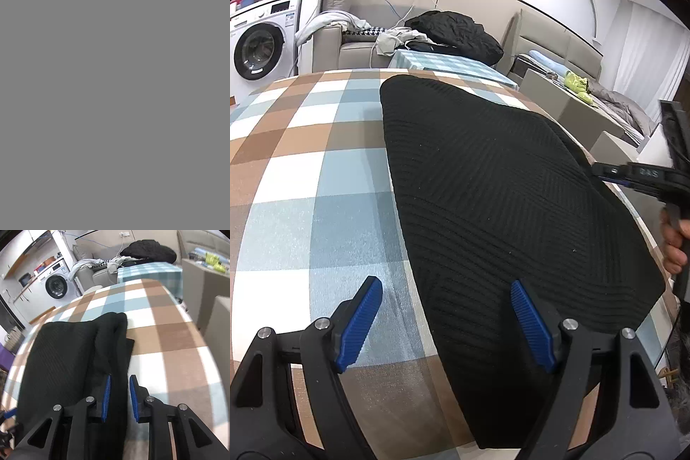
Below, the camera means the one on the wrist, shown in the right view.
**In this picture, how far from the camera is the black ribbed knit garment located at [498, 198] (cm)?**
About 17 cm.

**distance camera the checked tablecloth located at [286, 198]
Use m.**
It's roughly 0.15 m from the lens.

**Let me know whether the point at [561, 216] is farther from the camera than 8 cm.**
yes

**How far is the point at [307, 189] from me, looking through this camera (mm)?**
Maybe 159 mm.

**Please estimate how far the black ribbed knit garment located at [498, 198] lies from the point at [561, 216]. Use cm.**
That's roughly 7 cm.

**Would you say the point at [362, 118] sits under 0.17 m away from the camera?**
no

